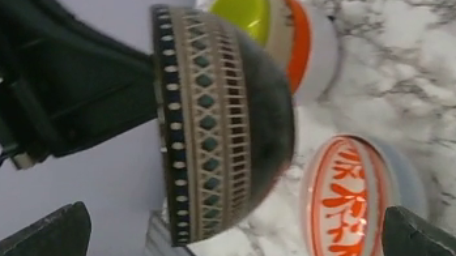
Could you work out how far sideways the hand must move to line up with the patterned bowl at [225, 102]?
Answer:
Left: 0.5 cm.
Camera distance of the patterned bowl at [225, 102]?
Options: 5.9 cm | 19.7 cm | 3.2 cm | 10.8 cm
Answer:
19.7 cm
